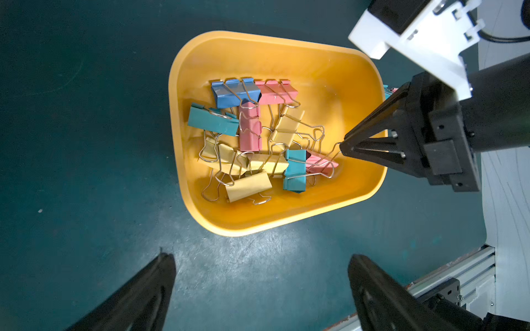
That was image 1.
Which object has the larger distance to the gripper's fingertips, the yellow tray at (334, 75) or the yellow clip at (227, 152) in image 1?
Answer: the yellow tray
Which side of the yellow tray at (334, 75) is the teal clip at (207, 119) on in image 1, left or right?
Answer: left
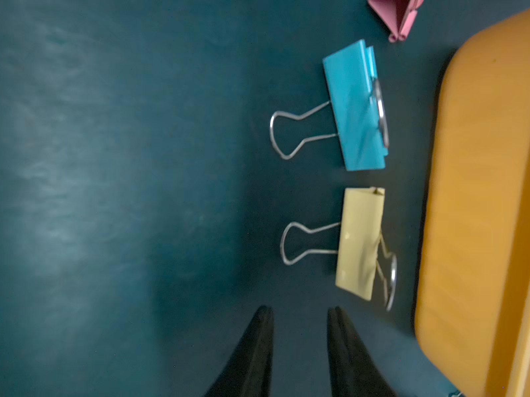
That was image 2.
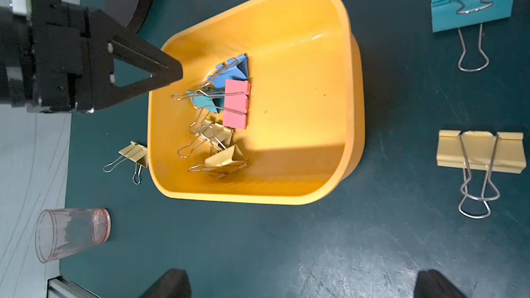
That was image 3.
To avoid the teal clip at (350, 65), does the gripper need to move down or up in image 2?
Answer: down
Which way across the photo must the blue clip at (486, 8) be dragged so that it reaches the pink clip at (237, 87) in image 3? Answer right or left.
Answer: left
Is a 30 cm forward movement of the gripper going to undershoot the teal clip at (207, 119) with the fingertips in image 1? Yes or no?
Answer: no
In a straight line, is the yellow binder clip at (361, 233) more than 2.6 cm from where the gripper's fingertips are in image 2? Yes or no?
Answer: yes
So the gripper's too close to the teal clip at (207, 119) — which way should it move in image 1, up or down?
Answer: down
